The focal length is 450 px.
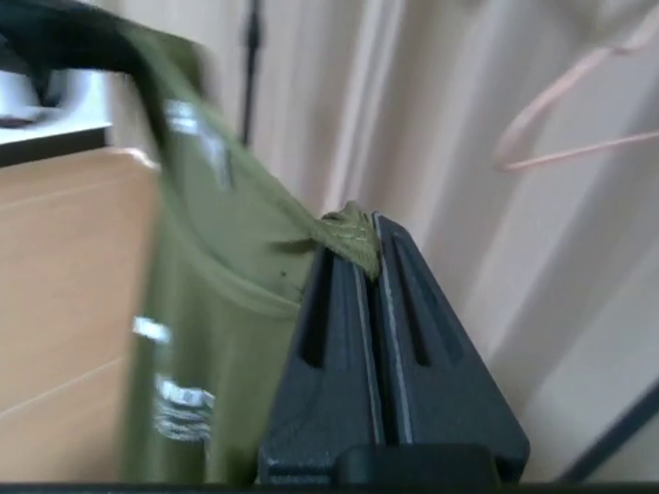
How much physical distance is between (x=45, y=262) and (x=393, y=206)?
42.00 inches

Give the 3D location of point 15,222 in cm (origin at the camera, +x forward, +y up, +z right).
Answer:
(141.7, 7.6, -99.9)

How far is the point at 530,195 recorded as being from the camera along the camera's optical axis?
659mm

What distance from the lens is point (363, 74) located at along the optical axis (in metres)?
0.774

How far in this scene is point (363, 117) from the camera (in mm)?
821

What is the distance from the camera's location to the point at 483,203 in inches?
28.22

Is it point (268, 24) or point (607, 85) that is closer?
point (607, 85)

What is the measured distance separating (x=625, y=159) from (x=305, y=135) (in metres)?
0.570

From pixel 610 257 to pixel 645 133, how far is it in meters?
0.182

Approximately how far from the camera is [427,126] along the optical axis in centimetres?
73.0

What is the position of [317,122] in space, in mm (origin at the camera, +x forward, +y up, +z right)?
(879, 244, -22)

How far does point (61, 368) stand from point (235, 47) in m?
0.855

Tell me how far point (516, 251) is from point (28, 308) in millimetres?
1212

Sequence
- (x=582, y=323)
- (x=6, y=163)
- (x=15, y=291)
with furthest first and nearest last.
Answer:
(x=6, y=163), (x=15, y=291), (x=582, y=323)

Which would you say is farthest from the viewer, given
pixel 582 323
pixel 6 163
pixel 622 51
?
pixel 6 163

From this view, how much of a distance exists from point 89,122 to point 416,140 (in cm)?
159.8

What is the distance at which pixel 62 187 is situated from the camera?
156.3 centimetres

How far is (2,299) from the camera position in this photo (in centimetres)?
120.0

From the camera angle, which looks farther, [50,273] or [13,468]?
[50,273]

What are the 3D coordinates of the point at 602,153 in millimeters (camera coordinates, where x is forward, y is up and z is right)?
(581, 124, 359)

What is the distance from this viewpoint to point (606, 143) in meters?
0.571

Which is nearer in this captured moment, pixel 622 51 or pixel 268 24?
pixel 622 51

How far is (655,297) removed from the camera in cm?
61.3
